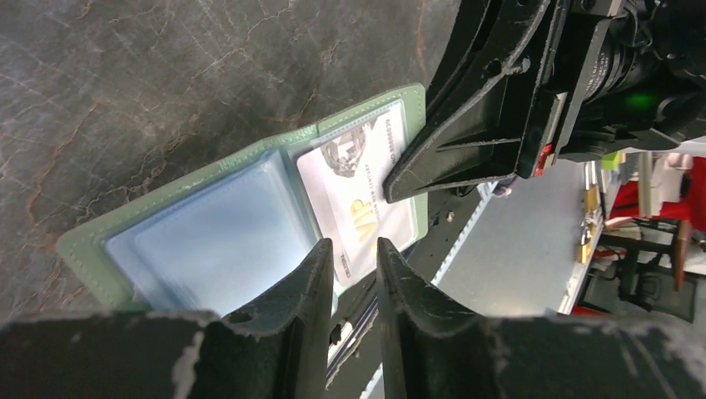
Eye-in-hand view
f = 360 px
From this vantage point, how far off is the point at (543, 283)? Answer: Roughly 61.6 cm from the viewpoint.
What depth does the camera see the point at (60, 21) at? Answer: 15.7 cm, roughly.
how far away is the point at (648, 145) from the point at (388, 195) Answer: About 22.2 cm.
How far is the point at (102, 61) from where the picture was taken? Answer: It's 16.9 cm away.
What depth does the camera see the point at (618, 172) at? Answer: Close to 88.0 cm.
